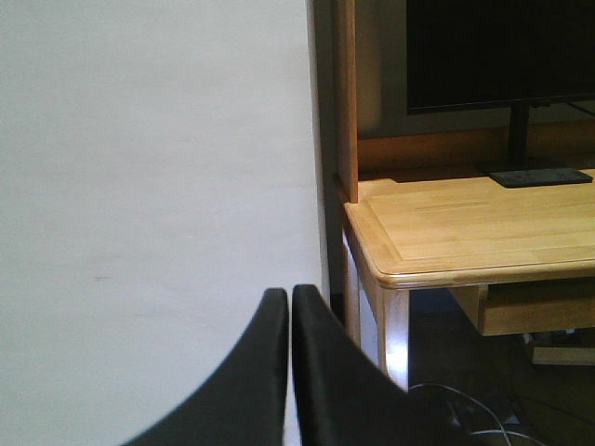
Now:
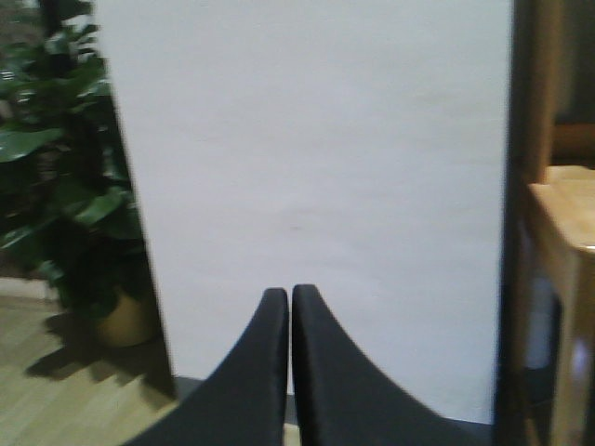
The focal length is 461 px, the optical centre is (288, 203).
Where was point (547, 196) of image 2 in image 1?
[358, 217]
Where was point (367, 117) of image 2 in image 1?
[167, 141]
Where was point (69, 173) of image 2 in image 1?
out of view
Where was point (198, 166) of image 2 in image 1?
out of view
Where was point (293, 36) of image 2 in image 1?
[61, 46]
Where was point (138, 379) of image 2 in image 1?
out of view
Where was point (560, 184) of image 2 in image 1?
[369, 202]
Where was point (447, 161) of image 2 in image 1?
[260, 185]
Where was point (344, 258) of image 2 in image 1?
[161, 304]
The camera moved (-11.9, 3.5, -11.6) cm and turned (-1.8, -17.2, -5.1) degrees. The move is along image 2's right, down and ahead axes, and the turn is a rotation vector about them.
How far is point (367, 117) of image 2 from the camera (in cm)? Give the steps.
Same point in image 1: (167, 141)
Lens distortion: small
Without the rotation = (167, 141) rotated by (1.8, 17.2, 5.1) degrees = (314, 124)
Parallax in x = 314 - 367 = -53 px
Pixels from centre = 314 - 288 = 26 px
Depth = (focal length * move right - pixels from centre * move ahead) / parallax = (461 * (-11.9) - 26 * (-11.6)) / (-53) = (-5485.9 - (-301.6)) / (-53) = -5184.3 / (-53) = 97.8 cm
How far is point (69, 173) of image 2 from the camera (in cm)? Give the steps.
Same point in image 1: out of view, so can't triangulate
Depth by eye: about 145.9 cm
